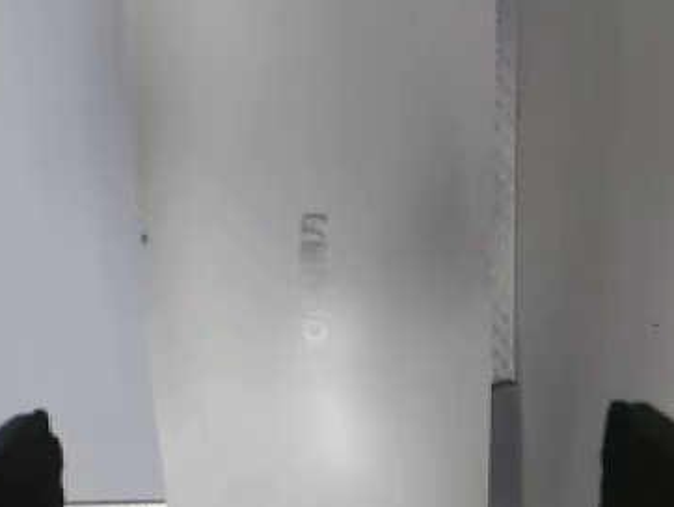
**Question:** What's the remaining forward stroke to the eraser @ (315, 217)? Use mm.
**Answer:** 55 millimeters

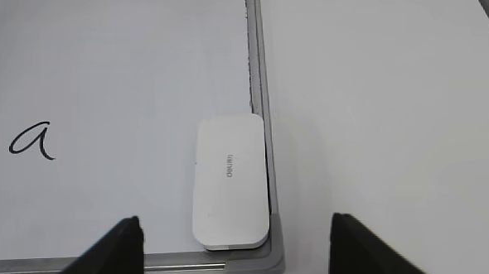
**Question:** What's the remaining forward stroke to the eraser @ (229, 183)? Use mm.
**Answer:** 210 millimeters

